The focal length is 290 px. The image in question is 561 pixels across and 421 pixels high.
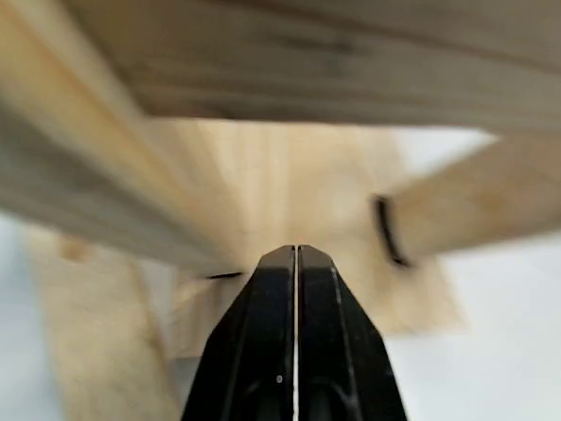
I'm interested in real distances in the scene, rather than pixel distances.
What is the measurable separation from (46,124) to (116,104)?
15 mm

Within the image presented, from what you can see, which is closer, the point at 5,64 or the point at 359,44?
the point at 5,64

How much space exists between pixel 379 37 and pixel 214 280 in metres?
0.103

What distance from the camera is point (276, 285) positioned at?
6.8cm

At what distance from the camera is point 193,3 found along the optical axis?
4.1cm

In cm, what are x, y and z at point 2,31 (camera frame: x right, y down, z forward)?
(-3.0, -1.9, 3.2)

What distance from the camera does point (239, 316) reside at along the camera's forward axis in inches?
2.47

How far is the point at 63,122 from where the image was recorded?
0.040 metres

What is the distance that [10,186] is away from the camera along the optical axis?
49mm

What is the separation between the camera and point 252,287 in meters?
0.069

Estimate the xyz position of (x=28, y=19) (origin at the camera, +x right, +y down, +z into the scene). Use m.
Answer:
(-0.030, -0.023, 0.036)

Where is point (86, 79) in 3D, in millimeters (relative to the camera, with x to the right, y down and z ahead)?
(-29, -20, 45)

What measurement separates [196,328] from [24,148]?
3.67 inches

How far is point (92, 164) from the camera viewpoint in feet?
0.156

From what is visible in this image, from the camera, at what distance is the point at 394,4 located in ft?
0.141

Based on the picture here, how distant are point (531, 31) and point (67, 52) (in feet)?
0.241

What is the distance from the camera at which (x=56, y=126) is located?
3.9 cm

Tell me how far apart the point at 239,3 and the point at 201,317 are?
10.5 centimetres
